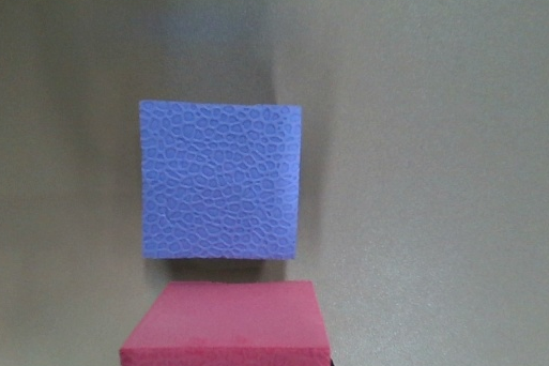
Query: What's the straight distance from the purple block at <219, 162> over to the pink block at <226, 362>, in m? A rough figure will do.
Result: 0.07 metres
Query: How much distance separates the camera from the purple block at <219, 162>, in m? A rough figure will do.
Result: 0.15 metres
Query: The purple block at <219, 162>: how wide, in m? A rough figure will do.
Result: 0.06 metres
Query: how far away is the pink block at <226, 362> from the camera in this shot
I need it in m. A rough figure will do.
Result: 0.11 metres
